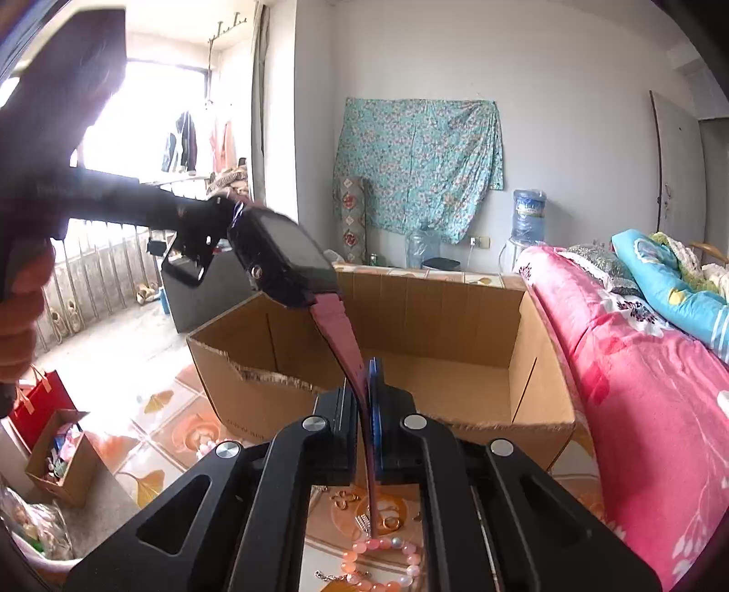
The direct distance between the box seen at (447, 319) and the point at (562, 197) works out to 211 centimeters.
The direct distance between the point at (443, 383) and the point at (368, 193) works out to 209 centimeters.
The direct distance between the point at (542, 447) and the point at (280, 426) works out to 18 centimeters.
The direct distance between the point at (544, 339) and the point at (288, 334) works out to 30 centimeters.
